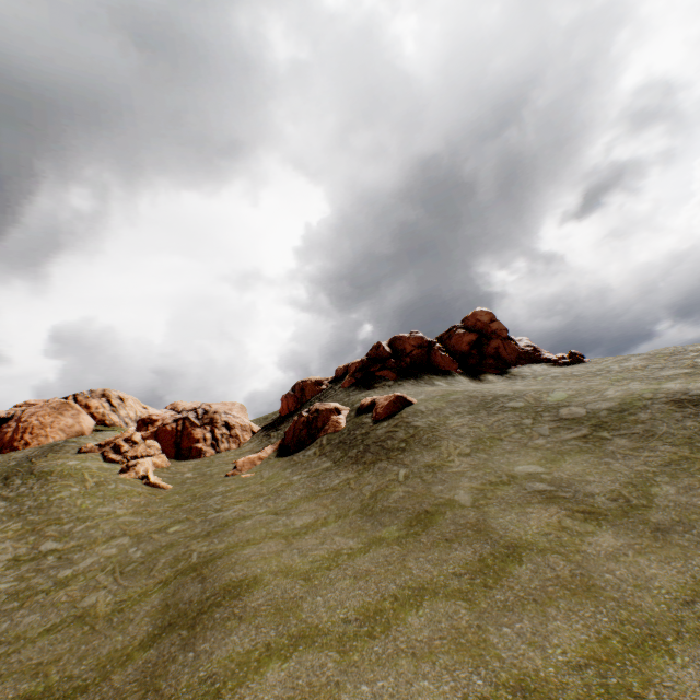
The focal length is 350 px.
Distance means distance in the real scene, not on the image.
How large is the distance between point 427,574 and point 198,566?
7.99 metres

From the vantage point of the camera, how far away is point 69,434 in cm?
3628

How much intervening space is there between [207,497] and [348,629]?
1608 centimetres

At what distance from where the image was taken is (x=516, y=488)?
12.7 metres

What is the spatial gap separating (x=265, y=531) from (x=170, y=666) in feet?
20.6

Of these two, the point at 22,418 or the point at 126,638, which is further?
the point at 22,418

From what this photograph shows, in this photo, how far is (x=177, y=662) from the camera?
7.73 m

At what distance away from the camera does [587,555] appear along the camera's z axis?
8812mm

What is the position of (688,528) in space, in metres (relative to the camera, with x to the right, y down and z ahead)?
(8.92, 4.71, 9.23)

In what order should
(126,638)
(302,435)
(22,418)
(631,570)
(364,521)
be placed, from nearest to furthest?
(631,570)
(126,638)
(364,521)
(302,435)
(22,418)

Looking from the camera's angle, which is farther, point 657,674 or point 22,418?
point 22,418

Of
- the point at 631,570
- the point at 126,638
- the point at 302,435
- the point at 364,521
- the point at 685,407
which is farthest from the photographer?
the point at 302,435

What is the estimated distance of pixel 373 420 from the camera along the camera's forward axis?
23703 mm

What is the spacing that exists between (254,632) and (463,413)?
52.3ft

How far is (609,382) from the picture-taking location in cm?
2542

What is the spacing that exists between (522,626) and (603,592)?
2.11 m

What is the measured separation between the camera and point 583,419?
55.4ft

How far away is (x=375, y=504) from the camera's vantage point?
1403 cm

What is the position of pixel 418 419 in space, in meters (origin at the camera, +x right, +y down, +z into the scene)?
(4.14, 4.21, 21.22)

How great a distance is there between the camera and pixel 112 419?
56156 millimetres

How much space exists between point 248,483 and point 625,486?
62.9ft

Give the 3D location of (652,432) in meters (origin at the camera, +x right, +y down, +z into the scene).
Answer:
(12.39, 3.38, 14.34)

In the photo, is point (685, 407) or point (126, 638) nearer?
point (126, 638)
